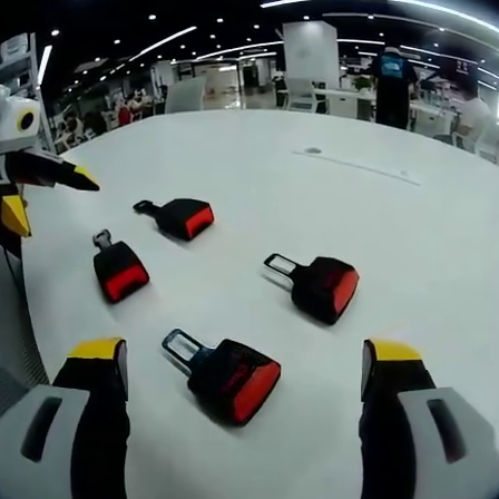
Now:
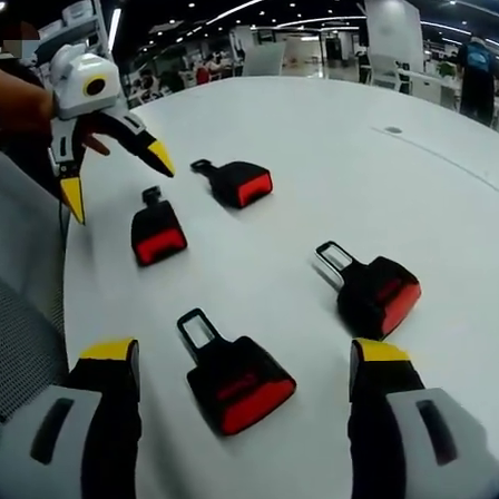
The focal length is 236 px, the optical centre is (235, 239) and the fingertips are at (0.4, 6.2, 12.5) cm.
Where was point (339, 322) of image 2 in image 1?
[296, 313]
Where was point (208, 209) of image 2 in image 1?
[159, 245]
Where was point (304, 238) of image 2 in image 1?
[251, 256]
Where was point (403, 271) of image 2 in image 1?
[340, 263]
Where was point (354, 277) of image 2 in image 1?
[300, 278]
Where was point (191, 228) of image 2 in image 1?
[148, 263]
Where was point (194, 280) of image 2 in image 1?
[164, 307]
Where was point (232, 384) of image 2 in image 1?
[230, 378]
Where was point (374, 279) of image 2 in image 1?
[318, 274]
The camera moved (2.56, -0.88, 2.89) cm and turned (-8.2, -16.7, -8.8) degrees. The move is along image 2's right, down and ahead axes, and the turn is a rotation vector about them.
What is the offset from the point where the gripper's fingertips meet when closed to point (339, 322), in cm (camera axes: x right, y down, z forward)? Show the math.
Match in image 1: (296, 313)
Lens distortion: too large to triangulate
Estimated depth ≈ 14.8 cm
Right of the camera ≈ 7.3 cm
Down from the camera ≈ 5.8 cm
Offset = (right, down, depth) - fingertips = (7.3, 5.8, 14.8) - (0.4, 6.2, 12.5) = (6.9, -0.4, 2.3) cm
If I closed now, would that point be between the fingertips? no
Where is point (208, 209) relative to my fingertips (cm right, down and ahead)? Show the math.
Match in image 1: (159, 245)
Lens distortion: too large to triangulate
Estimated depth ≈ 27.6 cm
Right of the camera = (x - centre x) * depth / focal length = (208 - 235) * 27.6 / 236 = -3.2 cm
Down from the camera = (y - centre y) * depth / focal length = (209 - 239) * 27.6 / 236 = -3.5 cm
Offset = (right, down, depth) - fingertips = (-3.2, -3.5, 27.6) - (0.4, 6.2, 12.5) = (-3.6, -9.7, 15.1) cm
If I closed now, would that point be between the fingertips? no
